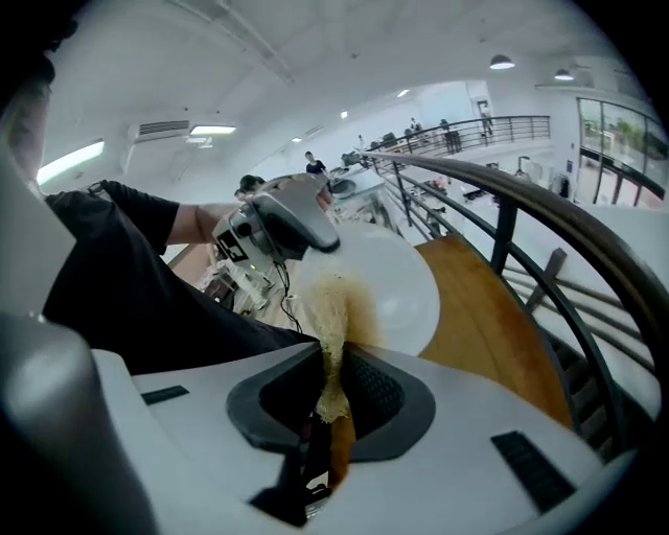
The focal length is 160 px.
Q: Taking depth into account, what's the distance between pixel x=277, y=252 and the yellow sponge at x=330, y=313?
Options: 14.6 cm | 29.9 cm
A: 14.6 cm
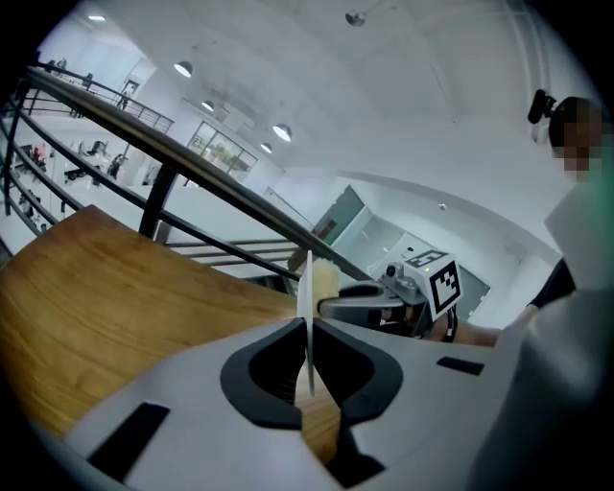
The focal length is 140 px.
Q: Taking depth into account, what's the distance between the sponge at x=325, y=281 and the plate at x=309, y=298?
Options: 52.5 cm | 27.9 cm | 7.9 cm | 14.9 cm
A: 7.9 cm
